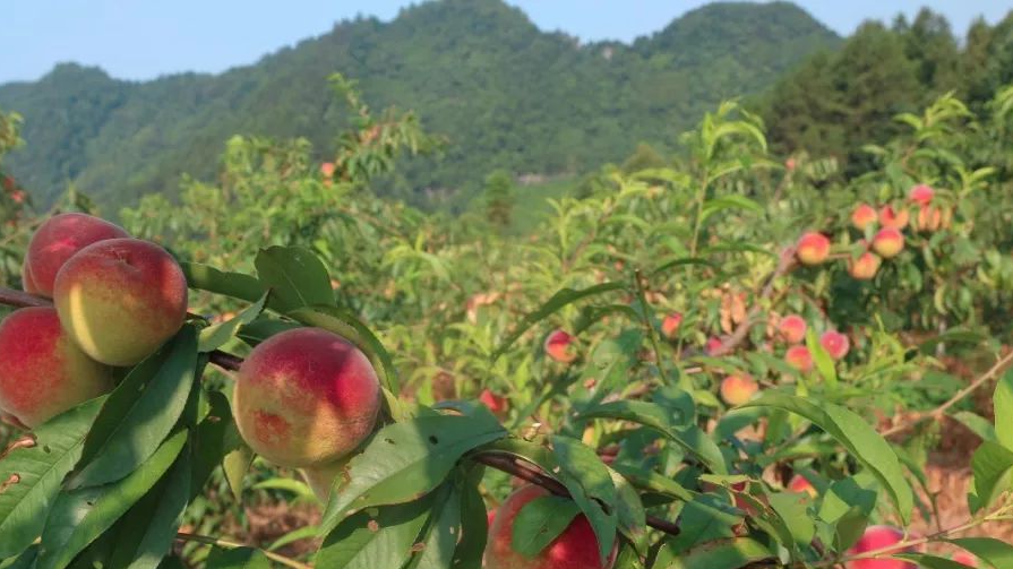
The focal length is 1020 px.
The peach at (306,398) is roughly 69mm across.
